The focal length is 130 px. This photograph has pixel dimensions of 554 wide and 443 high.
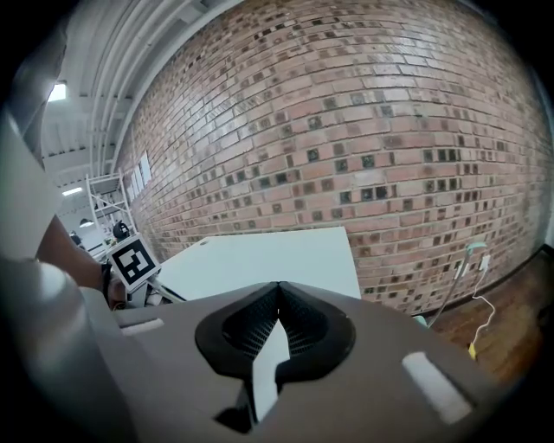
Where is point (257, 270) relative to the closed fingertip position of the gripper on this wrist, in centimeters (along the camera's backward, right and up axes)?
(-23.7, -5.2, -9.1)

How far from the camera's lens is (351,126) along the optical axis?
0.37m

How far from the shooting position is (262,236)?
0.58 meters

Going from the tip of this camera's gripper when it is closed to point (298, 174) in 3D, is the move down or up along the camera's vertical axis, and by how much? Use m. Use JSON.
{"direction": "up", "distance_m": 0.229}

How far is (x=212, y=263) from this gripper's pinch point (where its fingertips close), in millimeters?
419

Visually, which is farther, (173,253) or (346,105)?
(173,253)

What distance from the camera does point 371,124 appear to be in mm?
345

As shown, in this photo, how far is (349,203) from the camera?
0.47 m

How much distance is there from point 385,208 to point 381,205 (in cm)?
2.2

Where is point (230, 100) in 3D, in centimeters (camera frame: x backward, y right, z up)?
(-47.7, -23.0, 56.6)

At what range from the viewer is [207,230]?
794mm

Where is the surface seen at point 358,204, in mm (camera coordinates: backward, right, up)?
(-452, 307, 53)

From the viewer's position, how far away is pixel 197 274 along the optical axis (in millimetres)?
375

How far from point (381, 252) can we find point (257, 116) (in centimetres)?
79.2

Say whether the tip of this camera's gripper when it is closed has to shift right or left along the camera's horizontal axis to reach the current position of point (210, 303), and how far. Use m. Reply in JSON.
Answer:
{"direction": "left", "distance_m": 0.034}

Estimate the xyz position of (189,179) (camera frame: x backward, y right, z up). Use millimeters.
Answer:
(-714, -568, 248)

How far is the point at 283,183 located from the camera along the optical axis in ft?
1.74

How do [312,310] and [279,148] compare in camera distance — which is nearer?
[312,310]

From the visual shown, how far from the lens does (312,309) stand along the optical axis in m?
0.07

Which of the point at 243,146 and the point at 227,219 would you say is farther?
the point at 227,219

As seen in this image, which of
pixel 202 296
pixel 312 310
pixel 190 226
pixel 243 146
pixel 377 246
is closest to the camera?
pixel 312 310

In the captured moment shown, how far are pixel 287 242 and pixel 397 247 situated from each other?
1.579 ft

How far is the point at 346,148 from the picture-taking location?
40.7 cm

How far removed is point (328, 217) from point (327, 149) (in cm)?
26.5

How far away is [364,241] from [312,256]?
0.30 metres

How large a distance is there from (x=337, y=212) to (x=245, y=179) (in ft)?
1.41

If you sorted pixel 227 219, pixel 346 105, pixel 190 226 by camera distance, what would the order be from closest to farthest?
pixel 346 105, pixel 227 219, pixel 190 226
